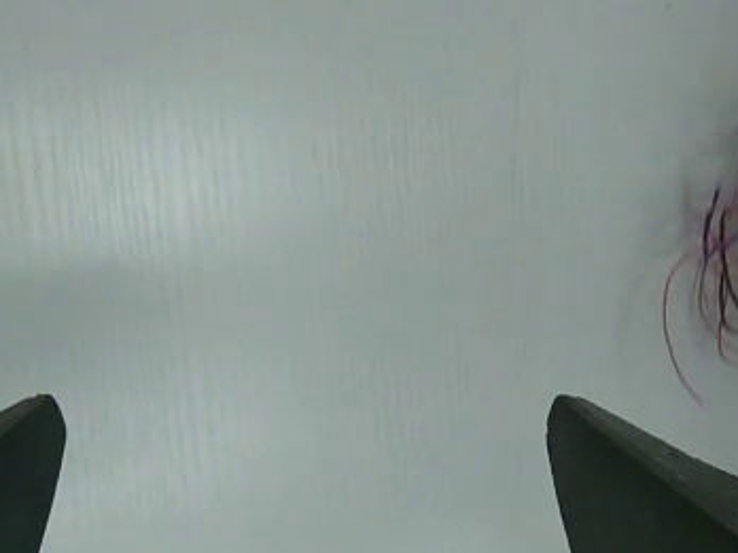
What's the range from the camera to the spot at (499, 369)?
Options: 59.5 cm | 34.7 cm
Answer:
34.7 cm
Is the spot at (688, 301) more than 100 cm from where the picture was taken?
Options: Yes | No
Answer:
No
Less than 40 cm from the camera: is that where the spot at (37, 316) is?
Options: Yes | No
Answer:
Yes
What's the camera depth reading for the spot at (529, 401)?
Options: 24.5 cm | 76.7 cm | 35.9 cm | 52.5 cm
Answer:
35.9 cm
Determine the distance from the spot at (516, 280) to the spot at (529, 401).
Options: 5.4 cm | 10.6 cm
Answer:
5.4 cm
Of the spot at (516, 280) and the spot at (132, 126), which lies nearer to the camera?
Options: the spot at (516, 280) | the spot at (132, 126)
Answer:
the spot at (132, 126)
